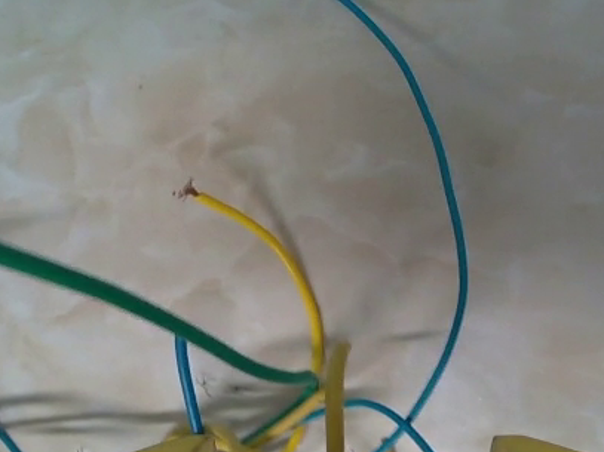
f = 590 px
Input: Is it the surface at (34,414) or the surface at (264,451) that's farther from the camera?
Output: surface at (34,414)
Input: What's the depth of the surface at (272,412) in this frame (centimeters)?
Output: 16.3
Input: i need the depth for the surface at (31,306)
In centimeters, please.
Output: 18.8
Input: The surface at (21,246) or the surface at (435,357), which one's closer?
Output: surface at (435,357)
